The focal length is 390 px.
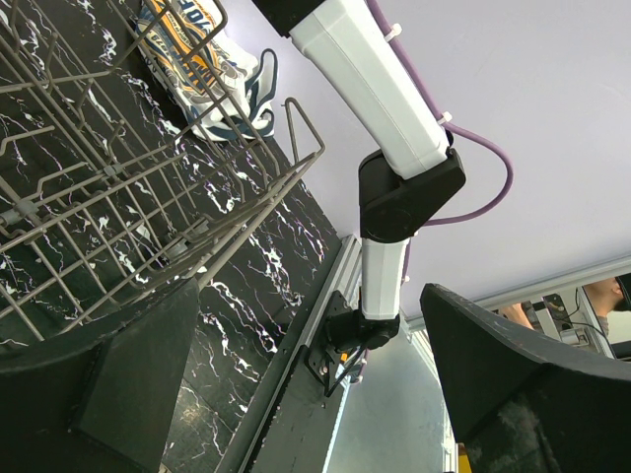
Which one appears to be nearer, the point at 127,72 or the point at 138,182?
the point at 138,182

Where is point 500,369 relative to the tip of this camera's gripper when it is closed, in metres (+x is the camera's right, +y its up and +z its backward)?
(0.044, -0.010, 0.062)

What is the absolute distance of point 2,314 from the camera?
32.3 cm

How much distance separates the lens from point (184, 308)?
0.13 metres

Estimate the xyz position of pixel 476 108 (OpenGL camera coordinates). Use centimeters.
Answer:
(30.8, 25.4, -73.8)

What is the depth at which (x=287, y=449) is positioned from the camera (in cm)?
51.4

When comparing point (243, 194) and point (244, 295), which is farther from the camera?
point (243, 194)

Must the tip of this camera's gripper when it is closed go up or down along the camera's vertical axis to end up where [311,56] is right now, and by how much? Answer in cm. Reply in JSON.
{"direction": "up", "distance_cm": 16.4}

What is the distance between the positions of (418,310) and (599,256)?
418 millimetres

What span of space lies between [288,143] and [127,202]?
0.46 metres

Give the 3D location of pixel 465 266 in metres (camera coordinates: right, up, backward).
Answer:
(0.354, -0.063, -0.912)

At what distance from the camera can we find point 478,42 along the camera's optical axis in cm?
68.3

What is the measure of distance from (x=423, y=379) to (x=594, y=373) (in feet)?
3.21

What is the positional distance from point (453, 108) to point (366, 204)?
461 millimetres

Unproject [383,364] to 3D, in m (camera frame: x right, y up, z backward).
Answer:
(0.141, -0.265, -0.818)

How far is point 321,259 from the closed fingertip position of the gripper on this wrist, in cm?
64.1

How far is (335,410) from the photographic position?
24.84 inches

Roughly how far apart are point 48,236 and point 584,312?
1.10 metres

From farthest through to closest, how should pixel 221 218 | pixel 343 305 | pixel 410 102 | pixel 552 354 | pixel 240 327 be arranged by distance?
pixel 343 305, pixel 221 218, pixel 240 327, pixel 410 102, pixel 552 354

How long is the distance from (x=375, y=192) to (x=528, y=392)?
34.1 centimetres

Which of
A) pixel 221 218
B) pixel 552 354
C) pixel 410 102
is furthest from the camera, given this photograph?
pixel 221 218

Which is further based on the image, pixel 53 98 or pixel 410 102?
pixel 53 98

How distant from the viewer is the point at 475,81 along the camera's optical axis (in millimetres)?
714

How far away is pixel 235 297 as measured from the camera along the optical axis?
0.55 meters

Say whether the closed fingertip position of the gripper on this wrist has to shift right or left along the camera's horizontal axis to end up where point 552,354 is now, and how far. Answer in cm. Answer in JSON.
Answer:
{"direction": "right", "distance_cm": 5.0}

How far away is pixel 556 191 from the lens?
77.0cm

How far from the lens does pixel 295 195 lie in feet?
2.62
